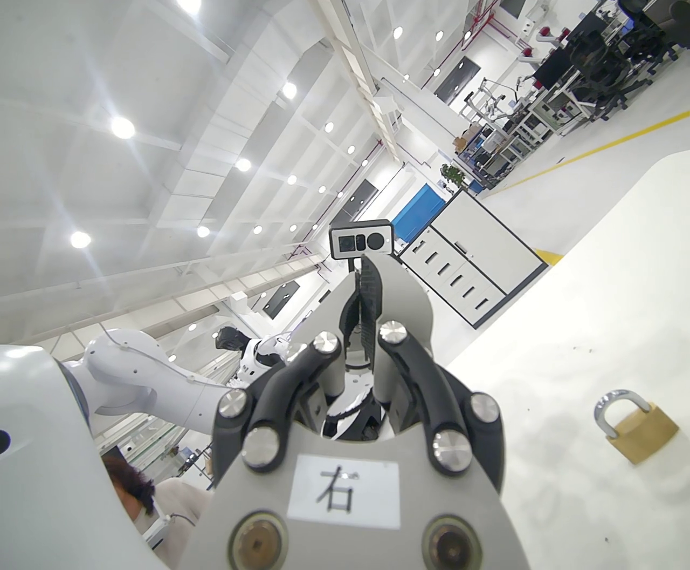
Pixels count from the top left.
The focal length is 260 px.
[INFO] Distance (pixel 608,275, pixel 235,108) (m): 4.40
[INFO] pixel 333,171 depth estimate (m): 6.52
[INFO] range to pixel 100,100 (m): 2.46
